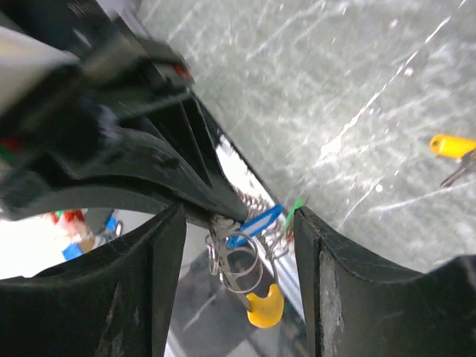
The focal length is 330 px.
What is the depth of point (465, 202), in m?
0.361
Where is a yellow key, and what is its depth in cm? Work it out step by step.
Pixel: (445, 146)
Endpoints: (453, 158), (457, 137)
Span in the image = √((457 − 453)² + (158 − 137)²) = 21 px
True span ≈ 2.3 cm
Distance = focal length × true span / span in the image = 330 × 2.3 / 21 = 36.1 cm
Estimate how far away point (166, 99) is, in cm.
14.8
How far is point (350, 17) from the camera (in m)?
0.415
